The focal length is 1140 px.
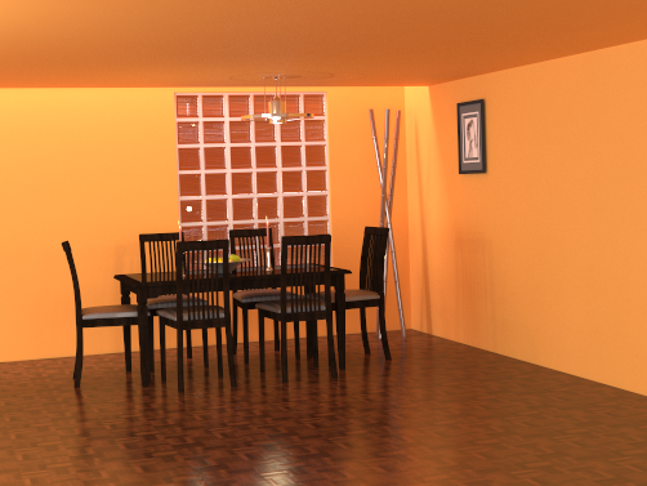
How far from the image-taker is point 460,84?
731 cm

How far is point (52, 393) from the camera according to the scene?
6.17 m

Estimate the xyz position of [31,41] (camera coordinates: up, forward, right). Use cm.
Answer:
(84, 476, -122)

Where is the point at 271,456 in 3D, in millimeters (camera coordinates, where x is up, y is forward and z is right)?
(-856, 4588, -209)

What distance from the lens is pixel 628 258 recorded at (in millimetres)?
5626

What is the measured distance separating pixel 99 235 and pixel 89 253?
0.14 metres

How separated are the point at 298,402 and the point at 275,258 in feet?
7.79

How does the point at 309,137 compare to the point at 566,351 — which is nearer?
the point at 566,351

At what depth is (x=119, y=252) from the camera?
7.58m

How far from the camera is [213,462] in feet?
14.9

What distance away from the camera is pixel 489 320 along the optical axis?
7.10m

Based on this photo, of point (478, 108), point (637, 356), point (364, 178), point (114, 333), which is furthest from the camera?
point (364, 178)

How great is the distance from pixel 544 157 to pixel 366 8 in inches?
98.6

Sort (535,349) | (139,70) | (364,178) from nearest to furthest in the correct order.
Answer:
1. (139,70)
2. (535,349)
3. (364,178)

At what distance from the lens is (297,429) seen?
506 centimetres

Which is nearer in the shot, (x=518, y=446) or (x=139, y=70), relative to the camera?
(x=518, y=446)

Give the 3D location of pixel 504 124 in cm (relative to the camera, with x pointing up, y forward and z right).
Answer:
(71, 677, 108)

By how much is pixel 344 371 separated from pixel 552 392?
132cm

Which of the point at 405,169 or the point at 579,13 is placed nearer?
the point at 579,13

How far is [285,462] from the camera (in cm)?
449

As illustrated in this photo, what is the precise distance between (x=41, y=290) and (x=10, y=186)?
2.30 ft

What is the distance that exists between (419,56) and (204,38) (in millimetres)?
1412

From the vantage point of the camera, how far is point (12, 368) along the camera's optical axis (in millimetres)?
7109
